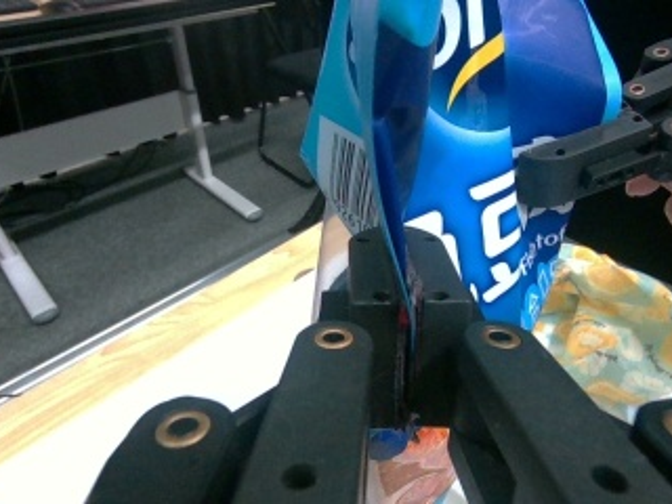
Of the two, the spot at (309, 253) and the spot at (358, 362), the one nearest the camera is the spot at (358, 362).
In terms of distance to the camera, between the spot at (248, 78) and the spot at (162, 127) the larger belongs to the spot at (248, 78).
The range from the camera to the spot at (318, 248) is 0.6 metres.
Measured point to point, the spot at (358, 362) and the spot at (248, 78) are 2.6 metres apart.
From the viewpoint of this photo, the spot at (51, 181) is 1.9 metres away.
